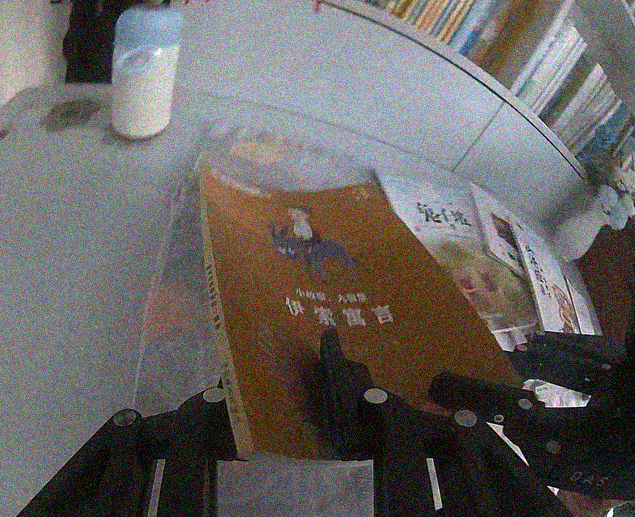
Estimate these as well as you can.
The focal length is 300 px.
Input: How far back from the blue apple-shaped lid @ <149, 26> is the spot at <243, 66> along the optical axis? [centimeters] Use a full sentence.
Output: The additional distance from the camera to the spot at <243, 66>, beyond the blue apple-shaped lid @ <149, 26>, is 15.8 cm.
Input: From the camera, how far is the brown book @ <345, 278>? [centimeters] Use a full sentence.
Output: The camera is separated from the brown book @ <345, 278> by 18.5 cm.
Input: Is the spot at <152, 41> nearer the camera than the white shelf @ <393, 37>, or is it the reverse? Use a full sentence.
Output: Of the spot at <152, 41> and the white shelf @ <393, 37>, the camera is closer to the spot at <152, 41>.
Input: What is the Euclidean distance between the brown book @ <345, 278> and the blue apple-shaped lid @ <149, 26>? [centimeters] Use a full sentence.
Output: Between the brown book @ <345, 278> and the blue apple-shaped lid @ <149, 26>, the distance is 24.7 cm.
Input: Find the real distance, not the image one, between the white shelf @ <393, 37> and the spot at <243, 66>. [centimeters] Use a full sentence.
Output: The straight-line distance between the white shelf @ <393, 37> and the spot at <243, 66> is 19.5 cm.
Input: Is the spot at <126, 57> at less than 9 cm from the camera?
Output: no
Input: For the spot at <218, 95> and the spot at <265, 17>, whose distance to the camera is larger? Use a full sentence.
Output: Between the spot at <218, 95> and the spot at <265, 17>, the one lying at greater depth is the spot at <218, 95>.
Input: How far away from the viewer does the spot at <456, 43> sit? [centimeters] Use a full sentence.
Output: From where the picture was taken, the spot at <456, 43> is about 32.0 cm away.
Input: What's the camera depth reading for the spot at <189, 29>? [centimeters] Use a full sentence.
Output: The camera depth at the spot at <189, 29> is 25.2 cm.
